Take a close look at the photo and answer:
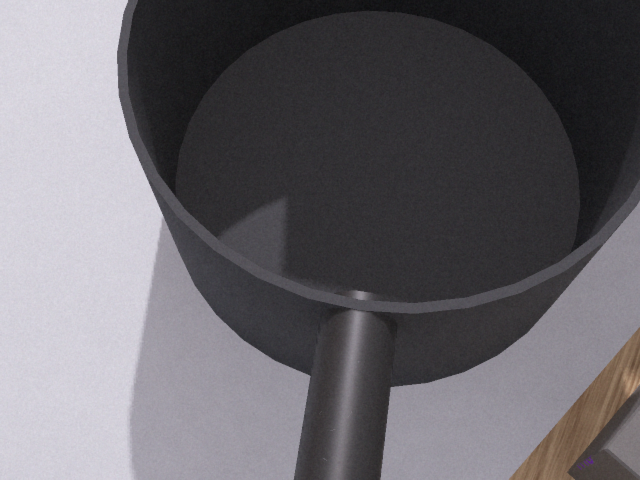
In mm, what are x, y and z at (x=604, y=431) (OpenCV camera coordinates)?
(98, 66, 328)

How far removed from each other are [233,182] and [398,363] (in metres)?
0.11

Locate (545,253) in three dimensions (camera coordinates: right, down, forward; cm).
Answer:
(8.6, 0.5, 36.2)

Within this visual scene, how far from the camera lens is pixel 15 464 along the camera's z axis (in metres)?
0.34

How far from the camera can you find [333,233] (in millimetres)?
365

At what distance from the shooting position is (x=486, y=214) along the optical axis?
36.8 cm

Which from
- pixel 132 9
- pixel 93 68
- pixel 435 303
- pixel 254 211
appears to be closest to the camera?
pixel 435 303

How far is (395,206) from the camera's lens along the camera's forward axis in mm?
369

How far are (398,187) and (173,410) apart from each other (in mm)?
121

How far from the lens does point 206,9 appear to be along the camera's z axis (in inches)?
13.80

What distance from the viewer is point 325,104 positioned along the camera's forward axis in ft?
1.27

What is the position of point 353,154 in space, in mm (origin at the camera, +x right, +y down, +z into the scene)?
(13, -34, 378)

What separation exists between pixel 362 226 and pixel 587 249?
0.384 ft

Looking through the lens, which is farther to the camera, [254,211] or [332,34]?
[332,34]

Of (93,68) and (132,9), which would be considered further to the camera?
(93,68)

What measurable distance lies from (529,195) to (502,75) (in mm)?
55

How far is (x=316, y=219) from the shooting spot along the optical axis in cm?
36.7

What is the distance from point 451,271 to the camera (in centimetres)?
35.9

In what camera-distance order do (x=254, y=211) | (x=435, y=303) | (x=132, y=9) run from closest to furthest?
(x=435, y=303) → (x=132, y=9) → (x=254, y=211)

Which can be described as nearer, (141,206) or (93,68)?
(141,206)

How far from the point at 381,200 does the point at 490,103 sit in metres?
0.06

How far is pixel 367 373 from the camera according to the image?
0.25 m

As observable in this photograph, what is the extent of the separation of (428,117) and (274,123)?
6.2 centimetres
